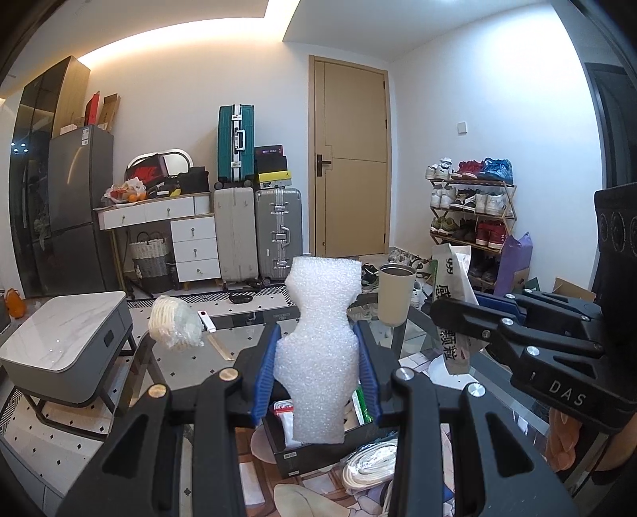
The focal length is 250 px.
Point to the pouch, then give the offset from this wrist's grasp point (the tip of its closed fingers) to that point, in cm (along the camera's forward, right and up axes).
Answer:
(452,286), offset (-0.5, 7.8, 2.2)

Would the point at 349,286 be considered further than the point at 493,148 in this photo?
No

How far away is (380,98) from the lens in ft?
7.070

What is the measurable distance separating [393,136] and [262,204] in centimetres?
169.5

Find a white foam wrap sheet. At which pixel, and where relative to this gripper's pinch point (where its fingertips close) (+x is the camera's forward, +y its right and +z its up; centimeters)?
(321, 338), offset (-2.6, 0.2, 0.2)

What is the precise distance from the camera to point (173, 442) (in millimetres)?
50

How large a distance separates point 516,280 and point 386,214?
1.700 meters

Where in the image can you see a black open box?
[315, 446]

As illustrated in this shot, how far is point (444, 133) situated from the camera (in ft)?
5.563

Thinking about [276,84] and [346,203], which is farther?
[346,203]

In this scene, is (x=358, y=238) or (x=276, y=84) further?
(x=358, y=238)

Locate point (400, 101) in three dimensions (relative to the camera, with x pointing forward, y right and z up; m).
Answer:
(2.128, 0.909, 1.785)

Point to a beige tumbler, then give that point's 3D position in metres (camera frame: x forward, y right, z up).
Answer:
[395, 294], at (0.490, 0.163, -0.064)

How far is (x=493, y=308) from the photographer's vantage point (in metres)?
0.121

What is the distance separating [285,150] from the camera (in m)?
2.054

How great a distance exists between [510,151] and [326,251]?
193.5 cm

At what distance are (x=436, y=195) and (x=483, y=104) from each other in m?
0.879

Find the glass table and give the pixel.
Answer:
[239, 342]

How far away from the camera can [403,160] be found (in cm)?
232.6

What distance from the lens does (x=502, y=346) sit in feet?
0.290

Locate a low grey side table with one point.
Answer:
[60,350]

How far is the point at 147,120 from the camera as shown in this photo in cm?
151.8

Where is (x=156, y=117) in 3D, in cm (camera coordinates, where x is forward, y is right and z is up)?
(154.4, -144.2, 131.5)
